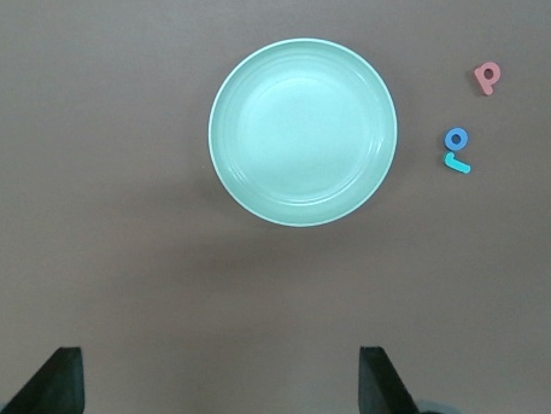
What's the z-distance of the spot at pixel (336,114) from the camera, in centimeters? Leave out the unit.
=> 50.3
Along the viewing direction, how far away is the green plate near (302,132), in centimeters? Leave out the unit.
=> 50.7
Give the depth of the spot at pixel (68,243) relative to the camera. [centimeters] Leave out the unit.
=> 52.9
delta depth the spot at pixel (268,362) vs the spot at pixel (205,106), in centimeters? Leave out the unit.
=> 9.0
